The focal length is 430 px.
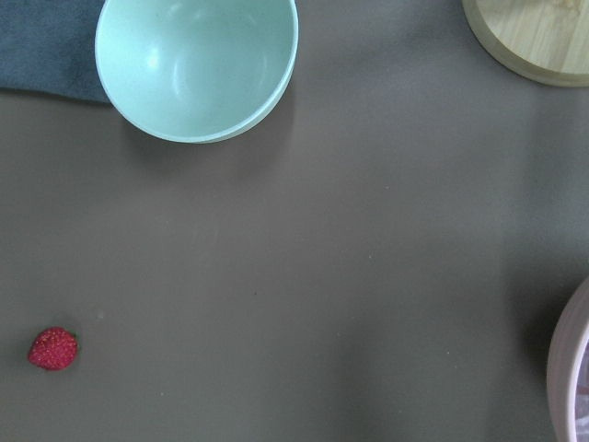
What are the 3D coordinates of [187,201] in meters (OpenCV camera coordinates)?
(-0.082, -0.014, 0.324)

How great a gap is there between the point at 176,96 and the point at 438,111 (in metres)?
0.19

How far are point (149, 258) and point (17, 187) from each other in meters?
0.13

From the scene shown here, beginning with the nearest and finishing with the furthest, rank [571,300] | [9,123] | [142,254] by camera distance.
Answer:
[571,300] → [142,254] → [9,123]

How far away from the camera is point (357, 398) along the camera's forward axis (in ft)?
0.98

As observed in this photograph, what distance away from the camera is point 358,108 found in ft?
1.01

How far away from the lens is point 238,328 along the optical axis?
12.36 inches

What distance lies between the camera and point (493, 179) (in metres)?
0.29

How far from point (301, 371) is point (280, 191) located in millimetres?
132

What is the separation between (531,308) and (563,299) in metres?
0.02

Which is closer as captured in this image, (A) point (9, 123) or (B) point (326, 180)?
(B) point (326, 180)

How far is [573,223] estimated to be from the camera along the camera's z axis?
0.936 feet

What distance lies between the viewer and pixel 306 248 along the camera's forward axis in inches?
12.20

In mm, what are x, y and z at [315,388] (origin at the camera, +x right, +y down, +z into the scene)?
(14, 120, 304)

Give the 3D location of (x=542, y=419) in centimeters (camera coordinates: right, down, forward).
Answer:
(16.4, 13.3, 28.1)

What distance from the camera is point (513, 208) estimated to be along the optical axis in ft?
0.95

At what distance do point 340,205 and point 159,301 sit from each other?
6.07 inches

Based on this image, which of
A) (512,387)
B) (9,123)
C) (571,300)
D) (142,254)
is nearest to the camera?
(571,300)

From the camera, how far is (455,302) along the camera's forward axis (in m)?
0.29

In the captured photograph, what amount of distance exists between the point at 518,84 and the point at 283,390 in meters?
0.27

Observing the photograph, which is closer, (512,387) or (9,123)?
(512,387)

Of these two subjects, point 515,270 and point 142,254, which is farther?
point 142,254

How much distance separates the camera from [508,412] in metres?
0.28
